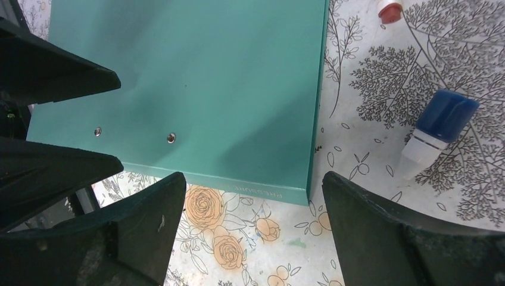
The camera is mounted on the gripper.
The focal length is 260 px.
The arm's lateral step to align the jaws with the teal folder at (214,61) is thirty millimetres left.
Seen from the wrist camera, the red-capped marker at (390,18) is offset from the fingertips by eighty-two millimetres right.
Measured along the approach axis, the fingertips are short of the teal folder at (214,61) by ninety-four millimetres.
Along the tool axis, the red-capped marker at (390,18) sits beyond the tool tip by seventy-five millimetres.
